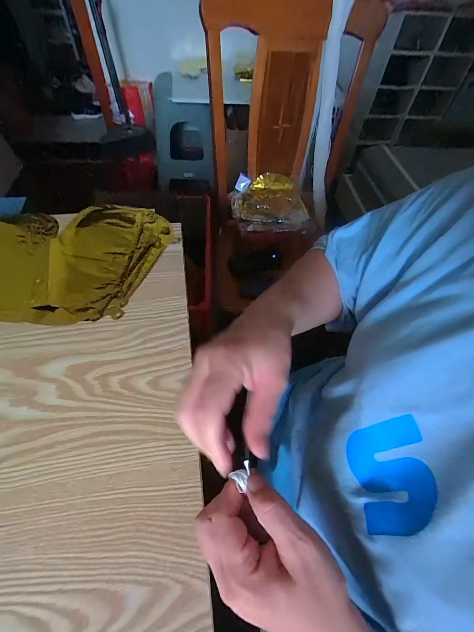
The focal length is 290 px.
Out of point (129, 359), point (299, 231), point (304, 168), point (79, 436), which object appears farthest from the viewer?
point (304, 168)

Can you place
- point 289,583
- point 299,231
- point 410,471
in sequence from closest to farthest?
point 289,583, point 410,471, point 299,231

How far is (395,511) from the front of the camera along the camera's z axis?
200 mm

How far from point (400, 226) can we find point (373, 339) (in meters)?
0.104

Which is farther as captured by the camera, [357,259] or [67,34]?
[67,34]

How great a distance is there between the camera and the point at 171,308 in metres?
0.382

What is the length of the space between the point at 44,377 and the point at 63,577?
18.6cm

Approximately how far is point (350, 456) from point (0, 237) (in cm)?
56.3

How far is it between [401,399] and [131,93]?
2.031 metres

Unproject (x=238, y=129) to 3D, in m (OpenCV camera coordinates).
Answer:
(0.010, -1.109, 1.704)

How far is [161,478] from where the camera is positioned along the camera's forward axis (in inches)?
10.76

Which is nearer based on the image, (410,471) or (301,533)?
(301,533)

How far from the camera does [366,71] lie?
93.8cm

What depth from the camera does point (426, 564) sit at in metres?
0.173

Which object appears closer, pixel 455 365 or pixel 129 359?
pixel 455 365

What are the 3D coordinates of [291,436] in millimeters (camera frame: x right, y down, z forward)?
(71, 156, 370)

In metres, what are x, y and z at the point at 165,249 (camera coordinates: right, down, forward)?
(-0.110, -0.103, 0.444)

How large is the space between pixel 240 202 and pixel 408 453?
870mm

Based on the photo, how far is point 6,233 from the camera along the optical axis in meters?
0.453

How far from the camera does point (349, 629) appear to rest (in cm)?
17.5

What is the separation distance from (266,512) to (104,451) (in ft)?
0.585

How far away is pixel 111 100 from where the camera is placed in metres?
1.615

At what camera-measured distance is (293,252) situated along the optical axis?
94.4 cm
